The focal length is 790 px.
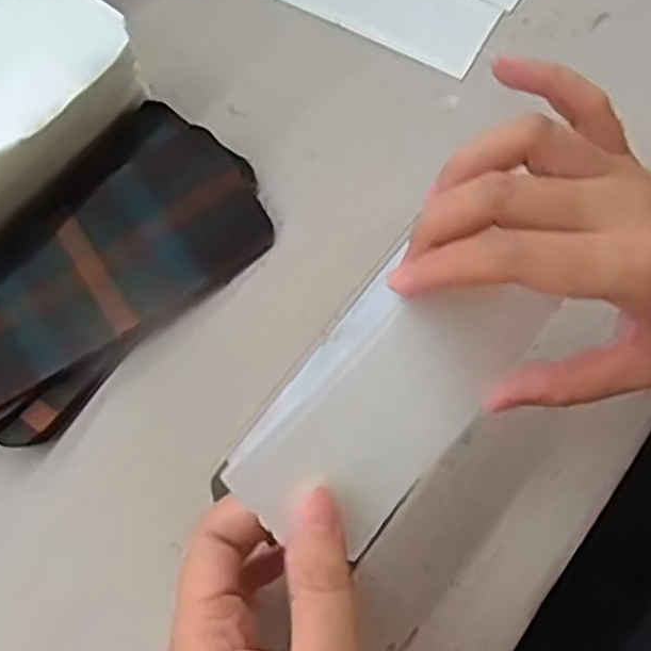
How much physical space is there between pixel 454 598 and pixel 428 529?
2.9 cm

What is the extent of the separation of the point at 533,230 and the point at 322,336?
13.4 cm

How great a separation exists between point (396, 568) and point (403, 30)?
10.66 inches

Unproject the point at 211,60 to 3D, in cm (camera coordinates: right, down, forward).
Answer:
(-5.9, -14.1, 41.9)

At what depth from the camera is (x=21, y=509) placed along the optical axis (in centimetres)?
35.0

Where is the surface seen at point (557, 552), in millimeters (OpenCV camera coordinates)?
(96, 93, 324)

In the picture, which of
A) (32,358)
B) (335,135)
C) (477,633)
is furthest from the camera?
(335,135)

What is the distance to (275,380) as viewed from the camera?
36.2 centimetres

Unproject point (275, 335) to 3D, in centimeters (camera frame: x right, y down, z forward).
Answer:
(-2.2, 0.4, 36.7)

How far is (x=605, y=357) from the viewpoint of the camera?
0.922 ft

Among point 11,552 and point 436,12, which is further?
point 436,12

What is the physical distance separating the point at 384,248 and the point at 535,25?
153 millimetres

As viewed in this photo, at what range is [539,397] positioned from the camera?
0.28m

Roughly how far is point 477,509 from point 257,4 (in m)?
0.29

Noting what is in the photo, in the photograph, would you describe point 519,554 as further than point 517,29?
No

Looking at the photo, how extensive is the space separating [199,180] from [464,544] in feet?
0.67

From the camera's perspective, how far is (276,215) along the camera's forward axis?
1.262 feet

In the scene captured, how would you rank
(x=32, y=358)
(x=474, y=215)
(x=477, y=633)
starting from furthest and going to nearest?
1. (x=32, y=358)
2. (x=477, y=633)
3. (x=474, y=215)

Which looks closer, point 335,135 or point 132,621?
point 132,621

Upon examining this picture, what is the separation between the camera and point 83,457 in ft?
1.17

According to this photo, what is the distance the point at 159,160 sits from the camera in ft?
1.26

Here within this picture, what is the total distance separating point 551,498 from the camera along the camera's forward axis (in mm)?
329

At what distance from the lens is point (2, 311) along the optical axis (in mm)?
363
